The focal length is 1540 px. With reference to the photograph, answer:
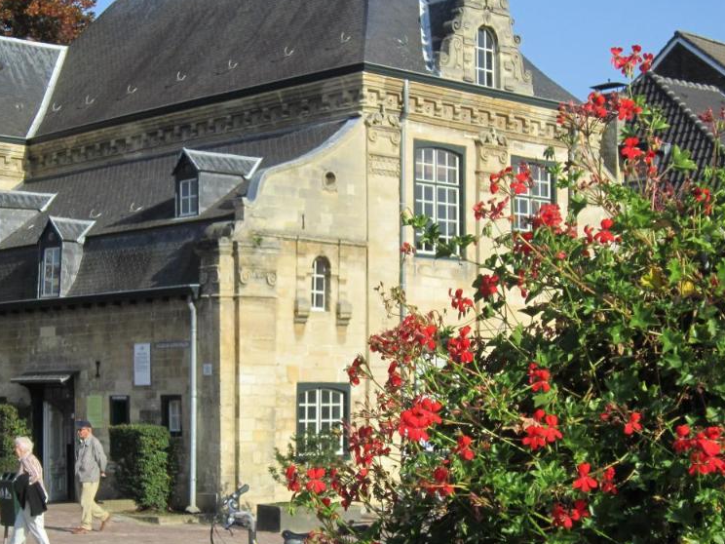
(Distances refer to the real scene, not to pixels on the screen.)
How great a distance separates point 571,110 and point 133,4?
3596 centimetres

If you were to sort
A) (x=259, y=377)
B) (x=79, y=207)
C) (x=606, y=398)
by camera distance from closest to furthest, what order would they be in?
1. (x=606, y=398)
2. (x=259, y=377)
3. (x=79, y=207)

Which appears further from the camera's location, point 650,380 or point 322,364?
point 322,364

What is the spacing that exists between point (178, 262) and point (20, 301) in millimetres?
5076

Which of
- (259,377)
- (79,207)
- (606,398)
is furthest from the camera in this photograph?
(79,207)

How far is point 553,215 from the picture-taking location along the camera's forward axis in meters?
5.57

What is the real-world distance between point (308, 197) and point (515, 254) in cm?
2370

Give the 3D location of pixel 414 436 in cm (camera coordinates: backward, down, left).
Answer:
(-511, 55, -17)

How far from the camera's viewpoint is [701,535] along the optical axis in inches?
184

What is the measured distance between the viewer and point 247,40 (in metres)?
34.7

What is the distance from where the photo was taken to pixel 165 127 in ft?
114

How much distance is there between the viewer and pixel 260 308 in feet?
91.7

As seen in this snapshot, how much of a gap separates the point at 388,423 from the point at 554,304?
2.52 feet

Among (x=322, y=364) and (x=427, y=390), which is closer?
(x=427, y=390)

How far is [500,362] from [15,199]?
31196 millimetres

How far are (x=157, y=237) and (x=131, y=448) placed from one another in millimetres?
4287

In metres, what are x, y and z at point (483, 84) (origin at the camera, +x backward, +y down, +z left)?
(-32.91, -4.00, -2.59)

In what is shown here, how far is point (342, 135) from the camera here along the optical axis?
98.4 feet

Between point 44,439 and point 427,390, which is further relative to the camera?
point 44,439

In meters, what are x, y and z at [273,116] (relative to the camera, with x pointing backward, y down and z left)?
(-32.36, -3.26, 1.87)

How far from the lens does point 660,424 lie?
494 cm

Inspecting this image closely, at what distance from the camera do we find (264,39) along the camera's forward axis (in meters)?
34.2

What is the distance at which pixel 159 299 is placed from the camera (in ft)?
95.2
